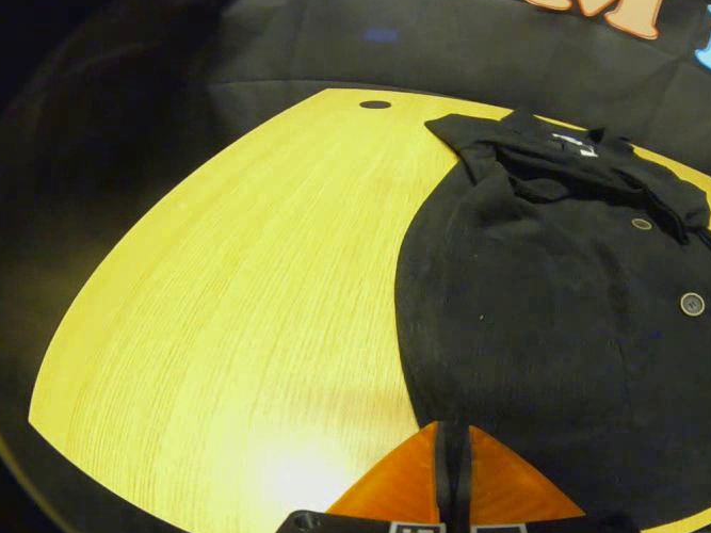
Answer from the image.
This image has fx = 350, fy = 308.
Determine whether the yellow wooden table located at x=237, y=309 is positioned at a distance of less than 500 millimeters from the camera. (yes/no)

yes

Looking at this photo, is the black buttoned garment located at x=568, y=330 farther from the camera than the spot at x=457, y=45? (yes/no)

no

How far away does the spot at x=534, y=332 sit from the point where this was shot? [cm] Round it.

17 centimeters

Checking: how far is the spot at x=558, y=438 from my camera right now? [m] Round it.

0.12 meters

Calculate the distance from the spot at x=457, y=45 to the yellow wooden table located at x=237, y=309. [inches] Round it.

30 inches

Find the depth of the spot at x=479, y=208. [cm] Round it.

24 centimeters

